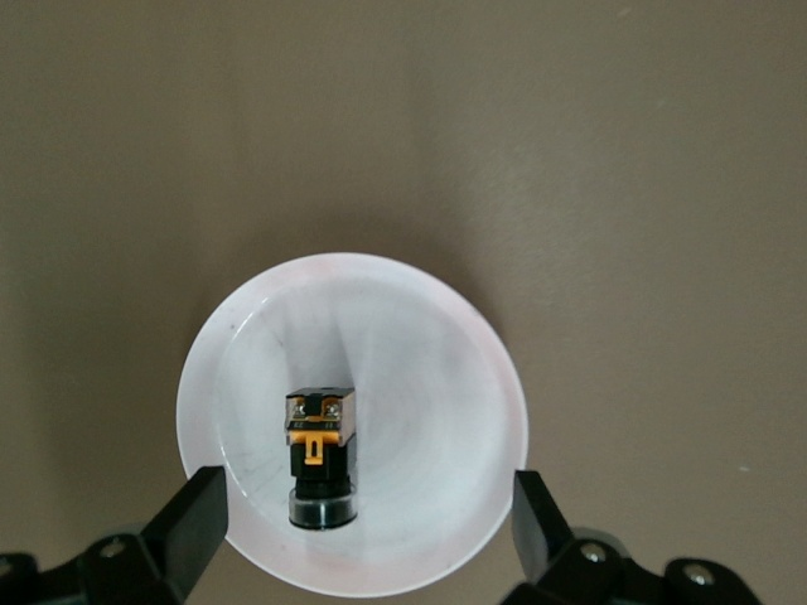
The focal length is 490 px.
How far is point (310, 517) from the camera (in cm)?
23.2
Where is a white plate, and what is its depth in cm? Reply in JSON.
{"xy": [371, 324], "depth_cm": 25.8}
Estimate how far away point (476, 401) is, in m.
0.254
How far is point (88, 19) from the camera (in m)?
0.259
